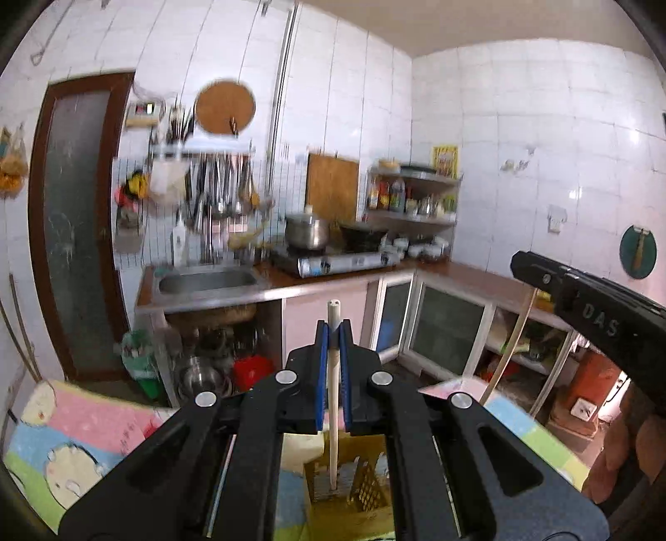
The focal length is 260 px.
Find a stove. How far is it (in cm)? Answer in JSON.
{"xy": [304, 264], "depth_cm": 117.6}
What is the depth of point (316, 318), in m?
1.244
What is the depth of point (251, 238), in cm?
144.7
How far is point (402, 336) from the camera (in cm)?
169.0
